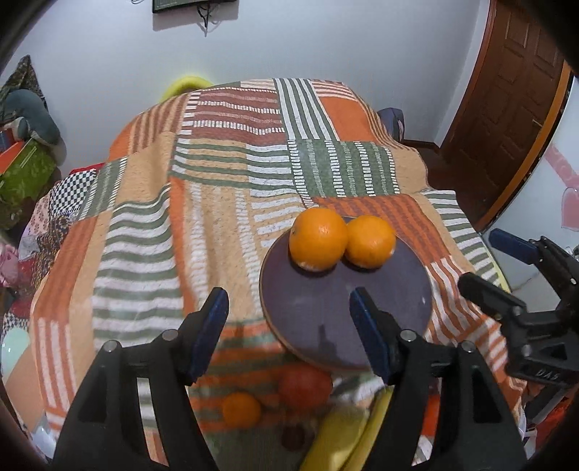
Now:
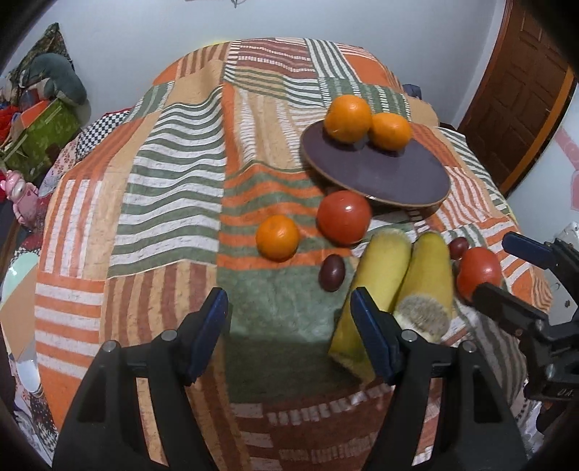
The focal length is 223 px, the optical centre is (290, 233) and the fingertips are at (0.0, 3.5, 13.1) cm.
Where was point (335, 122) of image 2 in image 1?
[302, 251]
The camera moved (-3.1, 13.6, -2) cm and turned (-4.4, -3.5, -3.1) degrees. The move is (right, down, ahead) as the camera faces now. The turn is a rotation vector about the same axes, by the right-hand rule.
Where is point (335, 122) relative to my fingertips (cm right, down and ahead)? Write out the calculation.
Match in image 1: (302, 251)
Lens distortion: too large to triangulate
Depth ≈ 23.4 cm
Right of the camera ≈ 5.3 cm
Down from the camera ≈ -13.0 cm
From the fingertips = (right, down, depth) - fingertips = (5.3, -13.0, 23.4) - (0.0, 3.5, 13.1) = (5.3, -16.5, 10.3) cm
If I closed now, would that point be between the fingertips? no
